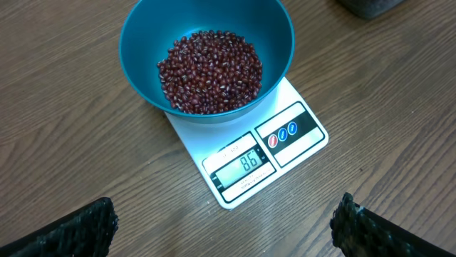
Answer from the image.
Side to side, the width of the display is about 2 centimeters.
Physically, the display is about 5 centimeters in length.
Along the camera's viewing axis, the scale is 27 centimeters out.
